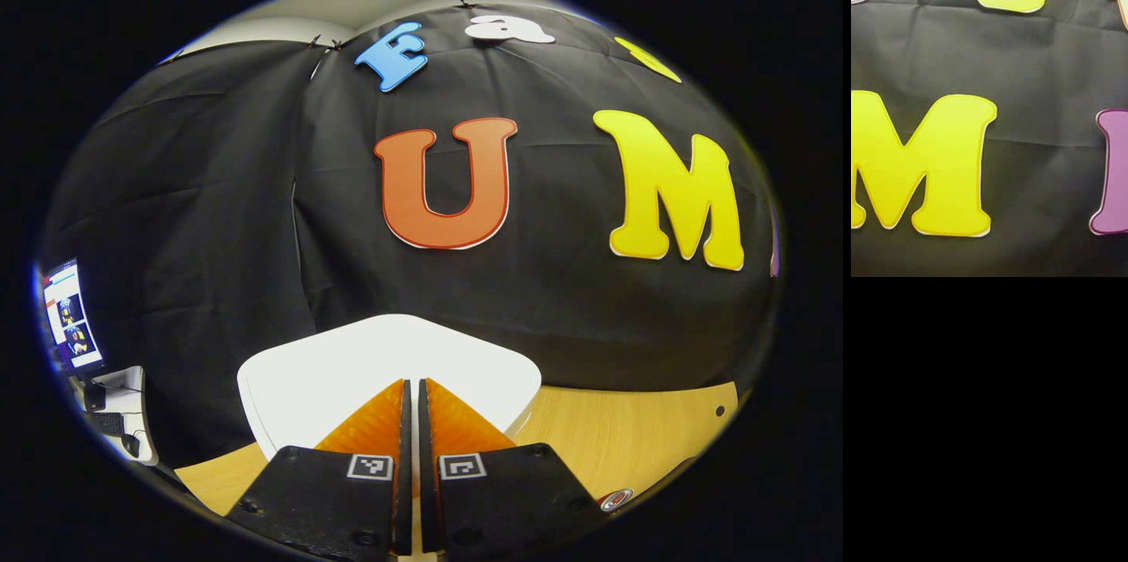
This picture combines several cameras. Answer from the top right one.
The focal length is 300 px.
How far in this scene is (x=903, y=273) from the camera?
499mm

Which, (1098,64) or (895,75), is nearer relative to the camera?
(895,75)

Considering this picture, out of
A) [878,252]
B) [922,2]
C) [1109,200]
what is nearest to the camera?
[878,252]

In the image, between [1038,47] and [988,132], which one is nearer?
[988,132]

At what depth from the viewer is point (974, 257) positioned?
521 millimetres

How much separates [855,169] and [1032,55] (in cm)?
48.2

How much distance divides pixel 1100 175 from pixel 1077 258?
0.20 m

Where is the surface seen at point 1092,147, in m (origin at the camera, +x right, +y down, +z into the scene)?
(0.217, 0.016, 0.602)

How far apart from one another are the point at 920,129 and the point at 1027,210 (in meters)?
0.27

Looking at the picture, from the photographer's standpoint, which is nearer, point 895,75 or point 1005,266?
point 1005,266

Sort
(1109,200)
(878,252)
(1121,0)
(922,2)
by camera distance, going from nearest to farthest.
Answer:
(878,252)
(1109,200)
(922,2)
(1121,0)

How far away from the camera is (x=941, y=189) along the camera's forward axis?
54.1 cm

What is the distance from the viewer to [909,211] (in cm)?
52.6

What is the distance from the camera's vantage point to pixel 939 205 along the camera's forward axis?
53.3 centimetres

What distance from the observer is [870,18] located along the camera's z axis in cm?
63.8

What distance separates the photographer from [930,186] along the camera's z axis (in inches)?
21.22

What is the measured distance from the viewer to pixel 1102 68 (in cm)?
69.6

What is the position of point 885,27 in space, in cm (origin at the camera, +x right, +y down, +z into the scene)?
(-23.7, -31.2, 63.7)

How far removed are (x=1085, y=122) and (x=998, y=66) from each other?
0.23 metres

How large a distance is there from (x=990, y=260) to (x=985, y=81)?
41.5 centimetres

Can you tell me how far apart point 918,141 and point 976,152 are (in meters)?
0.12

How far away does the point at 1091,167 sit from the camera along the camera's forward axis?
58.9cm

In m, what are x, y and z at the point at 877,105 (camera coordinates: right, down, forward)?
(-0.226, -0.083, 0.574)
